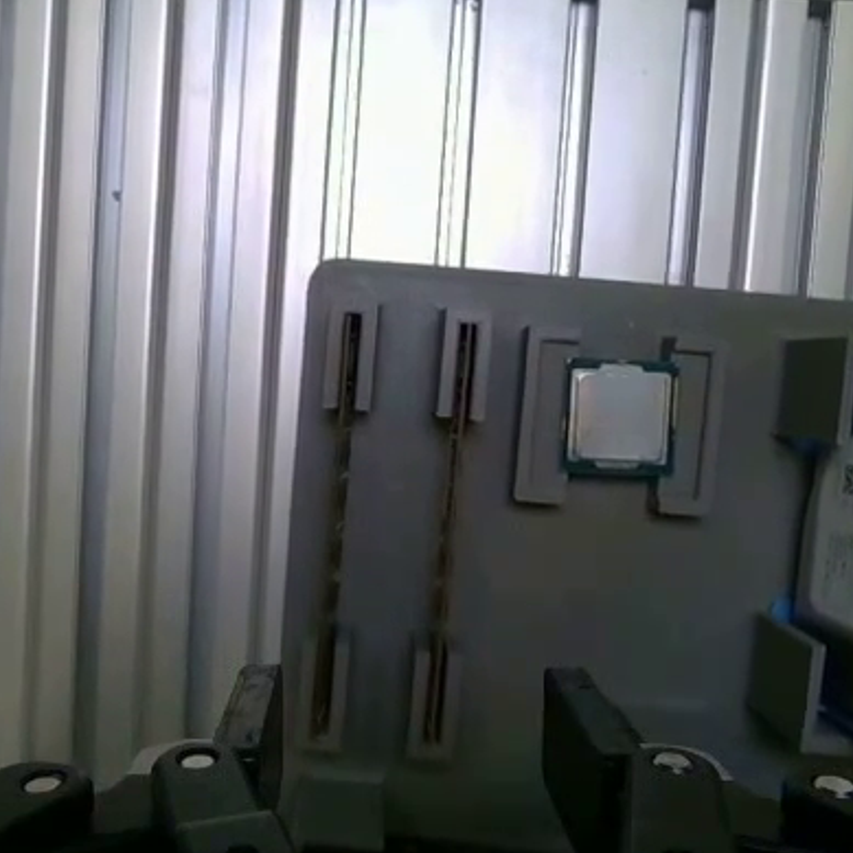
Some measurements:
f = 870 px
1. The square silver processor chip near (621, 400) — how wide is it in reality?
(a) 1.6 centimetres
(b) 0.8 centimetres
(c) 0.4 centimetres
(d) 3.3 centimetres
(d)
2. Along the viewing direction, how far away is the square silver processor chip near (621, 400)?
(a) 27.6 centimetres
(b) 45.6 centimetres
(a)
